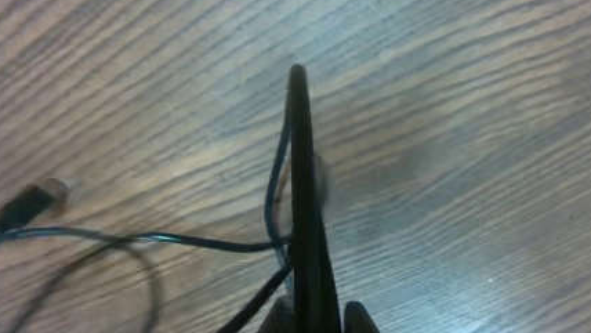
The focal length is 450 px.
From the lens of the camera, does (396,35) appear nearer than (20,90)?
Yes

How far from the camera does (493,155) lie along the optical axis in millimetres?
237

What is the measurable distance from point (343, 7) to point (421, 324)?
0.18 m

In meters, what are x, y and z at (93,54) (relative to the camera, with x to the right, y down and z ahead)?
(-0.110, -0.061, 0.253)

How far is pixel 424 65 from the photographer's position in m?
0.23

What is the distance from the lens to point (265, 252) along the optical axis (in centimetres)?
26.2

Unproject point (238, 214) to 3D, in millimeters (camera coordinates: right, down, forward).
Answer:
(-32, 27, 260)

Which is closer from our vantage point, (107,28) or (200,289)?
(107,28)

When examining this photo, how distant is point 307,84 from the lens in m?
0.24

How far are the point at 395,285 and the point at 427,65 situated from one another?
125mm

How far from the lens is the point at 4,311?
288 millimetres

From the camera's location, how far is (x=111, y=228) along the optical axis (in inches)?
10.64

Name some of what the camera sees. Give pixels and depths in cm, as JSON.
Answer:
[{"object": "small plug", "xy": [33, 205], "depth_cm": 27.3}]

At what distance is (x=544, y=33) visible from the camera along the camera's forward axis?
0.22 meters

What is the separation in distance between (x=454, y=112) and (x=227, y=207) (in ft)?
0.45

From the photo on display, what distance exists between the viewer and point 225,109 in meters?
0.25

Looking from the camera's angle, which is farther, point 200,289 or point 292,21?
point 200,289

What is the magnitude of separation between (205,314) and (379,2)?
20.4cm
